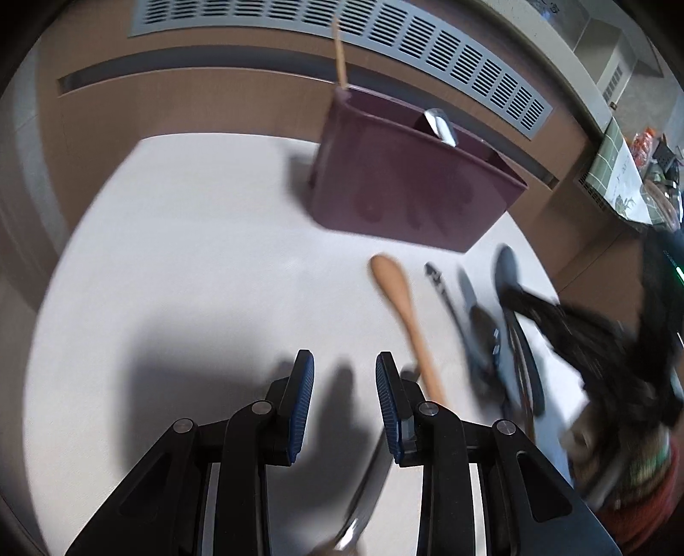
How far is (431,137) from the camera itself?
147 mm

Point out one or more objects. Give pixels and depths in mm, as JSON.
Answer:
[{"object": "white table", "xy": [180, 265], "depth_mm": 153}, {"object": "maroon caddy", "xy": [406, 184], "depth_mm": 181}, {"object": "wooden spoon", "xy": [402, 312], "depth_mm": 187}]

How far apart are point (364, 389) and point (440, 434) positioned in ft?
0.287

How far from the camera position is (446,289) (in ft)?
0.731

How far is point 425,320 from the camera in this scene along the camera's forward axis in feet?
0.636

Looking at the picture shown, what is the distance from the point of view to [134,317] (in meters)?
0.122

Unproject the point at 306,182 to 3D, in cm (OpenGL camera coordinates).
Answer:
(-3.6, 10.6, -24.7)

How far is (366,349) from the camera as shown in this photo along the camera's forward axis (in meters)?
0.165

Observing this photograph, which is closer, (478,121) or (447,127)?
(447,127)

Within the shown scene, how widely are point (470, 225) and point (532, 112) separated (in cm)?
27.9

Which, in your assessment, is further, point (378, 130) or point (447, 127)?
point (447, 127)

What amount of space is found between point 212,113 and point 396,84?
22.6 cm

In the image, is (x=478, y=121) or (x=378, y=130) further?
(x=478, y=121)

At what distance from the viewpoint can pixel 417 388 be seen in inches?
3.63

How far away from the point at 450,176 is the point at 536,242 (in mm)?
550

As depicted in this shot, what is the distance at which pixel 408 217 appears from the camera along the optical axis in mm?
210

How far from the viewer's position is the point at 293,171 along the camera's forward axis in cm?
25.2

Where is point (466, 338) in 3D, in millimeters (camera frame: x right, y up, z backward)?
(102, -41, -197)
